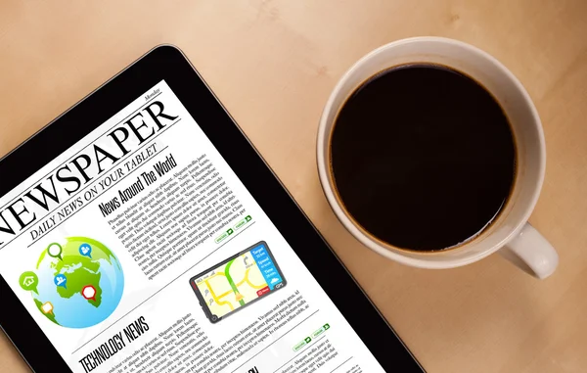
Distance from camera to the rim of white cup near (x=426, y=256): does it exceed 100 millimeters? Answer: Yes
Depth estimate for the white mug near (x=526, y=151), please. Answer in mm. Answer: Approximately 361 millimeters.
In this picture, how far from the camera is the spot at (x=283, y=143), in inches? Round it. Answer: Around 16 inches.
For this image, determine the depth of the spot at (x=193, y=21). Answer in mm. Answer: Its depth is about 408 millimeters.
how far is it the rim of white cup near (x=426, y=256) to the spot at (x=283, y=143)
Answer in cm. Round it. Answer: About 9 centimeters.
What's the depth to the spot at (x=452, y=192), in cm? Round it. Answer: Maybe 38 centimeters.
